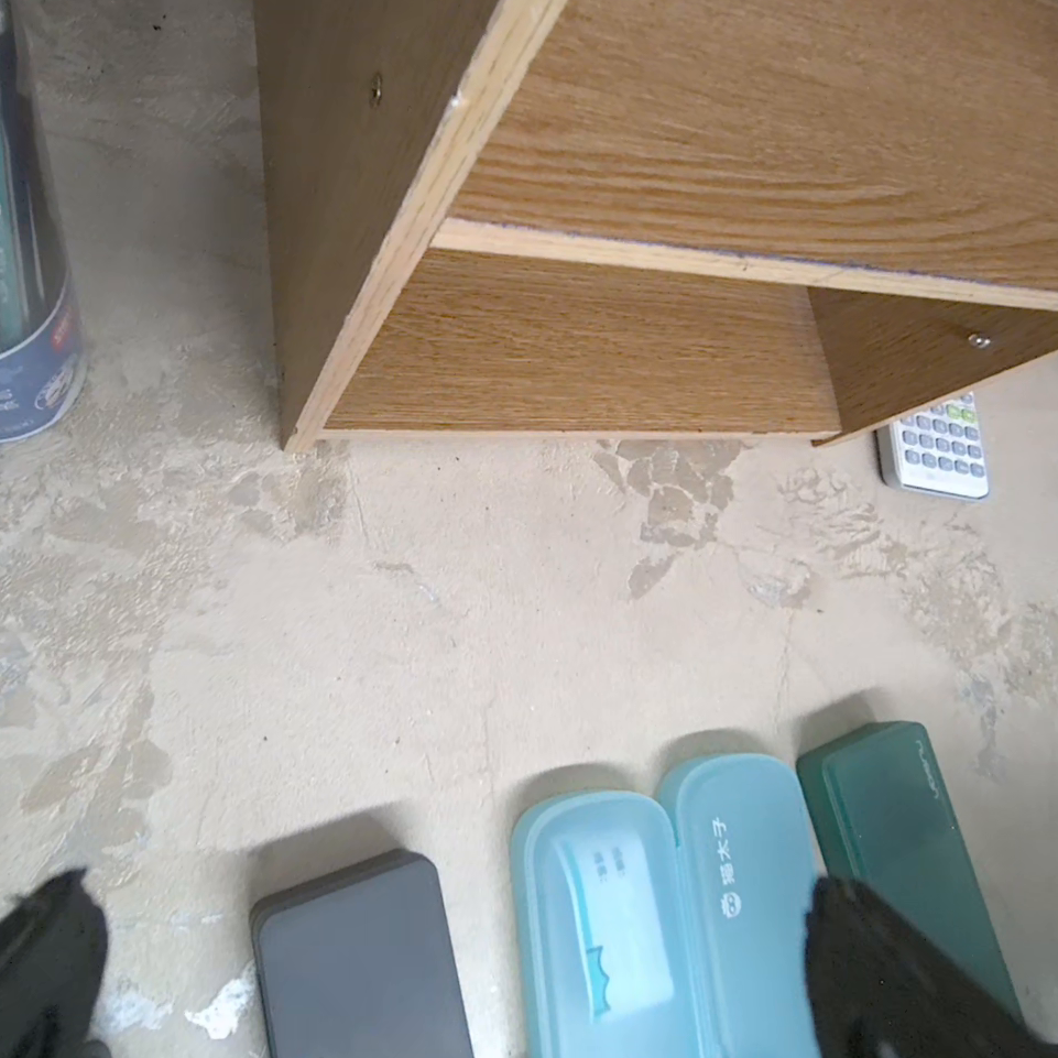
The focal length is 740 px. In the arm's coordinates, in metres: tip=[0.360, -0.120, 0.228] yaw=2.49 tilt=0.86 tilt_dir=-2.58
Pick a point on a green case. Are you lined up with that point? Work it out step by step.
Green case: pixel (873, 782)
Going straight down, the gripper lands at: (255, 814)
Offset right in the image ~ 0.293 m
Offset up in the image ~ 0.007 m
Image right, in the arm's axes = (cos(yaw), sin(yaw)) = (cos(2.49), sin(2.49)) = (-0.795, 0.606)
Image up, in the arm's axes = (-sin(yaw), cos(yaw)) = (-0.606, -0.795)
Move = offset right * image right + offset up * image up = 0.293 * (-0.795, 0.606) + 0.007 * (-0.606, -0.795) = (-0.237, 0.172) m
Target = tip + move = (0.360, -0.120) + (-0.237, 0.172) = (0.123, 0.052) m
Length of the move = sqrt((-0.237)**2 + 0.172**2) = 0.293 m
Lined up (within 0.02 m)? 0.293 >= 0.02, so no
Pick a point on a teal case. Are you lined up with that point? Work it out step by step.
Teal case: pixel (661, 887)
Going straight down, the gripper lands at: (255, 814)
Offset right in the image ~ 0.170 m
Offset up in the image ~ -0.031 m
Image right, in the arm's axes = (cos(yaw), sin(yaw)) = (cos(2.49), sin(2.49)) = (-0.795, 0.606)
Image up, in the arm's axes = (-sin(yaw), cos(yaw)) = (-0.606, -0.795)
Move = offset right * image right + offset up * image up = 0.170 * (-0.795, 0.606) + (-0.031) * (-0.606, -0.795) = (-0.116, 0.128) m
Target = tip + move = (0.360, -0.120) + (-0.116, 0.128) = (0.244, 0.008) m
Length of the move = sqrt((-0.116)**2 + 0.128**2) = 0.173 m
Lined up (within 0.02 m)? 0.173 >= 0.02, so no
